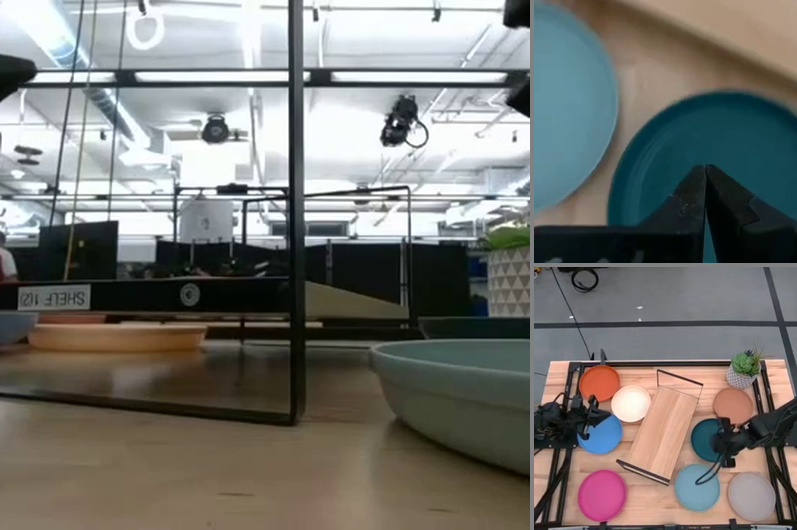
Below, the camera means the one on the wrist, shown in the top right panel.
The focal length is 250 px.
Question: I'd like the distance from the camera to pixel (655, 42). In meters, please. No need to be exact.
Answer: Approx. 0.23 meters.

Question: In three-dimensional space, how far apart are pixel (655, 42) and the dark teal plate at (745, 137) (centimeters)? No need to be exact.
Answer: Approx. 12 centimeters.

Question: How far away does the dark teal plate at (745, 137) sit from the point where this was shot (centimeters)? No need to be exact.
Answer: Approx. 22 centimeters.

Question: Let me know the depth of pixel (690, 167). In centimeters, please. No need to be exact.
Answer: Approx. 22 centimeters.

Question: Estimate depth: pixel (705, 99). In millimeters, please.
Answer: Approx. 223 millimeters.

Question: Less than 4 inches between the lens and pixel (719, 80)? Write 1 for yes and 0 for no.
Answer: 0

